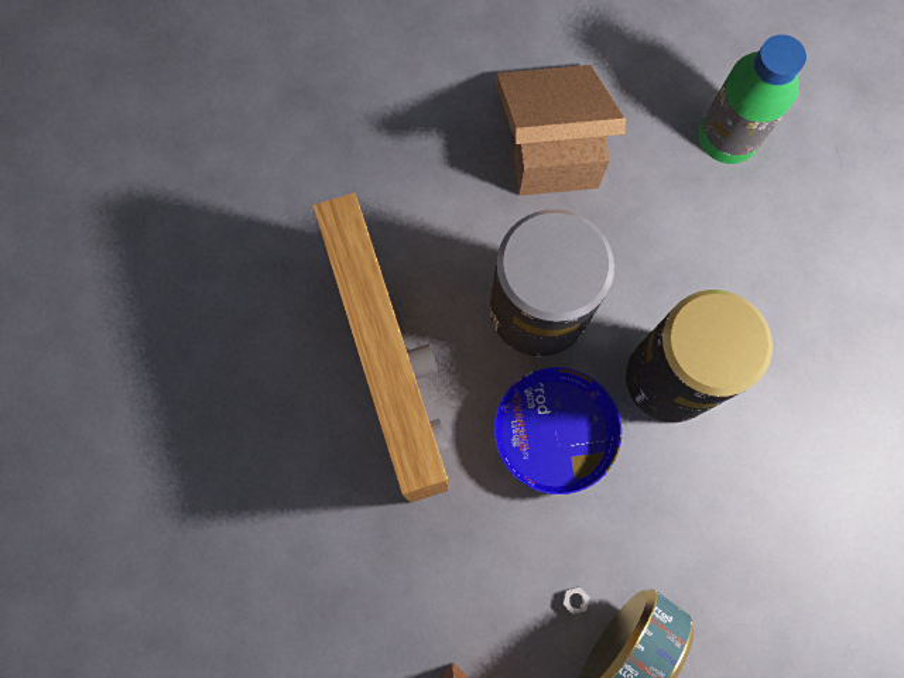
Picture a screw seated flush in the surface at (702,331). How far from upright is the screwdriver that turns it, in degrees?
about 0 degrees
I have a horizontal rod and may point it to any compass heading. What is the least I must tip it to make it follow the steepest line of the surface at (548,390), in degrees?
about 1 degree
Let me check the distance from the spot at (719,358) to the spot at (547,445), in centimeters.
about 15 centimeters
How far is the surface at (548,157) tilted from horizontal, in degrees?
about 0 degrees
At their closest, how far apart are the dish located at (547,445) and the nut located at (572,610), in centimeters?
about 6 centimeters
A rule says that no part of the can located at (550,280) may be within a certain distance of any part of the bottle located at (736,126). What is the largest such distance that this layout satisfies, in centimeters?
about 15 centimeters
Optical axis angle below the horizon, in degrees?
about 76 degrees
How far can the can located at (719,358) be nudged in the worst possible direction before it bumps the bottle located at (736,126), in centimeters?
about 15 centimeters
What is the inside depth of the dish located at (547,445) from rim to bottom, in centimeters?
about 2 centimeters
